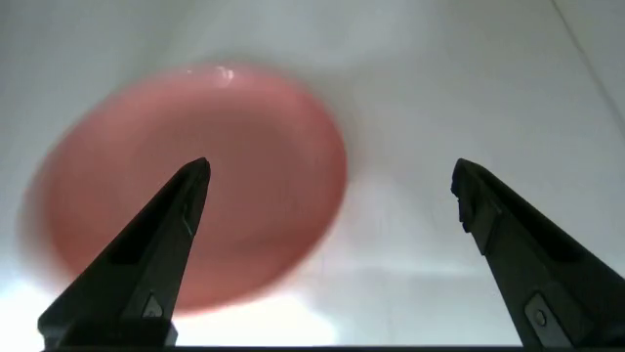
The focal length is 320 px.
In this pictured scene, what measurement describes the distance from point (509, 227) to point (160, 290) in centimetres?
9.4

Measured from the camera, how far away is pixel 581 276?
0.07 metres

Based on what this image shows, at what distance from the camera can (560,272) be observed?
0.232 feet

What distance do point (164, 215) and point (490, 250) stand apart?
0.10 m

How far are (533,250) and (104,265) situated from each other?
0.10 meters

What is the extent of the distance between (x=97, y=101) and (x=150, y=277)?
7.90 inches

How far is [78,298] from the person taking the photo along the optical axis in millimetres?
66

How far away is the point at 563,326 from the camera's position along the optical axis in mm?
68

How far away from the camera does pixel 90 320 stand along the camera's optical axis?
6.1 cm

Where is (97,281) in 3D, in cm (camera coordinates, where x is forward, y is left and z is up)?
(7.0, 4.7, -2.3)

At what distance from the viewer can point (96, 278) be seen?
0.07 m

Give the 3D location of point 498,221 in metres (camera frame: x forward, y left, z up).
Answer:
(0.092, -0.055, -0.013)

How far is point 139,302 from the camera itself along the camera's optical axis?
0.07 meters

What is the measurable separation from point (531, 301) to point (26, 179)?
0.28 m

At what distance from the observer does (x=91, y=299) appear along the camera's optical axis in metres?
0.07

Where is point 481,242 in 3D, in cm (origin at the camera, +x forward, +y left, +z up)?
(10.0, -5.4, -2.1)

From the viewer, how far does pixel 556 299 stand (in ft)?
0.23
